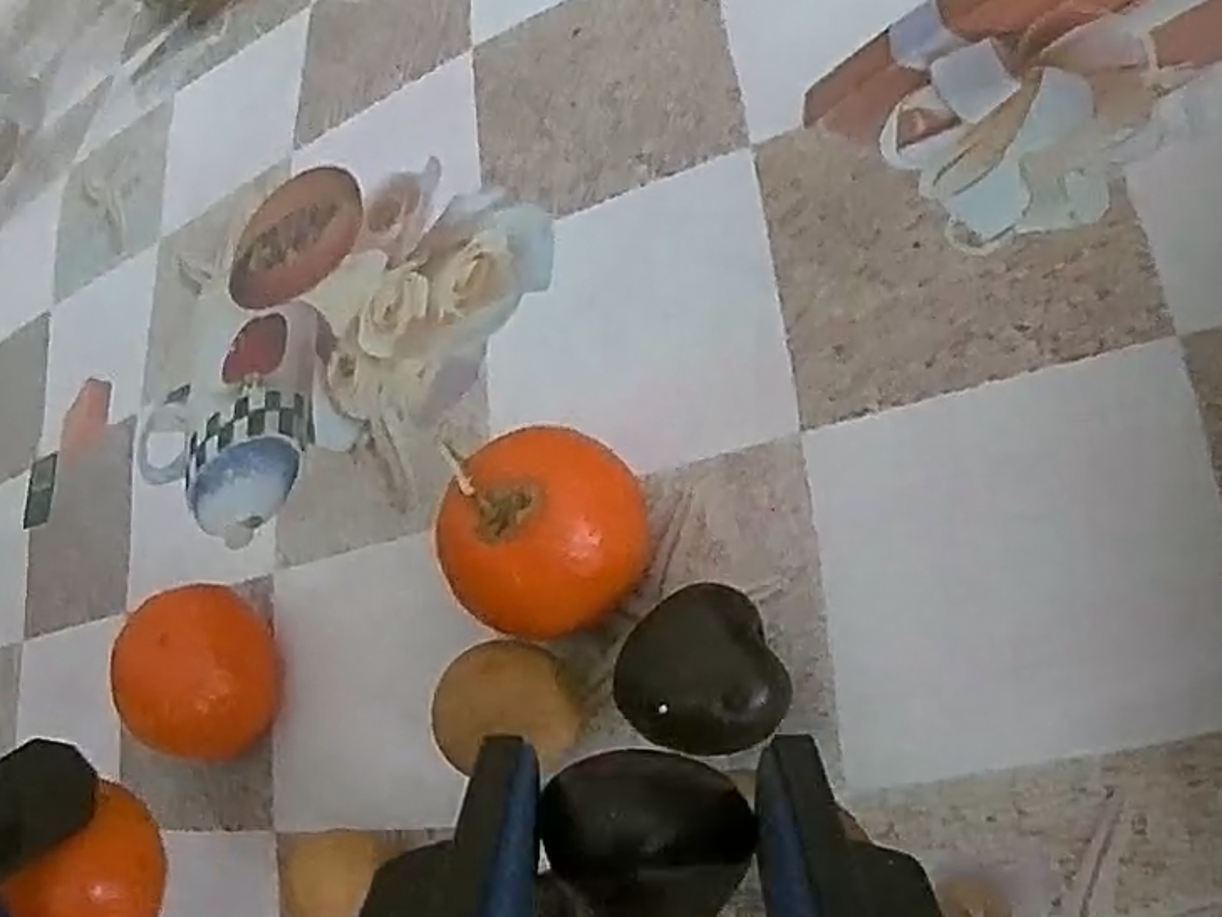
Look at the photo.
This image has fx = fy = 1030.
> Could a parallel gripper set to 0.05 m close around the dark fruit at (701, 679)? Format: JSON
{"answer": true}
> How far away does the dark fruit at (701, 679) sit from the point where this was shot? [meters] Format: JSON
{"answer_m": 0.153}
> For this image, determine the depth of the small tan fruit at (505, 686). [meters] Format: JSON
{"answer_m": 0.169}
